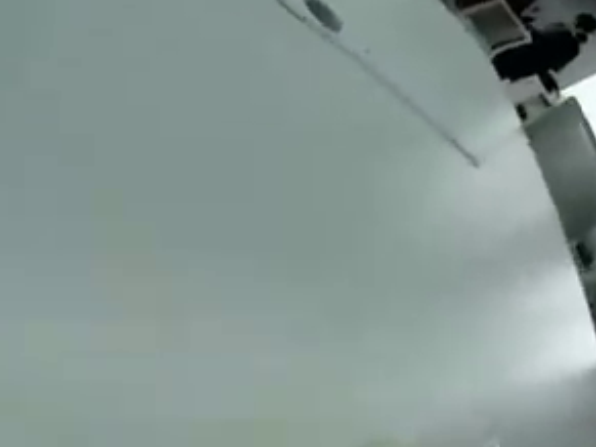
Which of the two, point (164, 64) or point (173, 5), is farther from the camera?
point (173, 5)

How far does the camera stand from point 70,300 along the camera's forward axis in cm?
11.3

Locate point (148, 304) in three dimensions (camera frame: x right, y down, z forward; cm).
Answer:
(-4.8, 2.4, 13.0)

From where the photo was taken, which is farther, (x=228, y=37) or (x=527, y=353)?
(x=527, y=353)

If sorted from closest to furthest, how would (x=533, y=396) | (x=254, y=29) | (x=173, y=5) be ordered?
1. (x=173, y=5)
2. (x=254, y=29)
3. (x=533, y=396)

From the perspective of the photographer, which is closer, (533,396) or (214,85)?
(214,85)

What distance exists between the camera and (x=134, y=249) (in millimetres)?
135

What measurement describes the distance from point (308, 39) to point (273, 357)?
0.731ft

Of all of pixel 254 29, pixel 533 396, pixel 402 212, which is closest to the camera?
pixel 254 29

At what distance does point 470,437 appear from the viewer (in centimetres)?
21.6

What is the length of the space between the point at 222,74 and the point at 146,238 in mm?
102

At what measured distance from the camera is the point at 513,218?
1.547ft

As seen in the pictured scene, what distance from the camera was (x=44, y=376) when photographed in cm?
9.8

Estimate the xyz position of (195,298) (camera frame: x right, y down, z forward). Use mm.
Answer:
(-35, 24, 143)

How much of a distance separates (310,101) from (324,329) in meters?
0.138

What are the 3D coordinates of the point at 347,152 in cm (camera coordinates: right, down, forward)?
(2.8, -4.2, 25.5)

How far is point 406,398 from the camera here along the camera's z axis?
0.193 m

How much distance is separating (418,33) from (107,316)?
54.0cm

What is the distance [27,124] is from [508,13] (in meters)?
3.016

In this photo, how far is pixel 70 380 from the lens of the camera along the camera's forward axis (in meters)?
0.102

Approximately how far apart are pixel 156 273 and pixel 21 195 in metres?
0.053

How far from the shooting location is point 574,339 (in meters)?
0.485

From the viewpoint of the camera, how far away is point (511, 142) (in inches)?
26.46
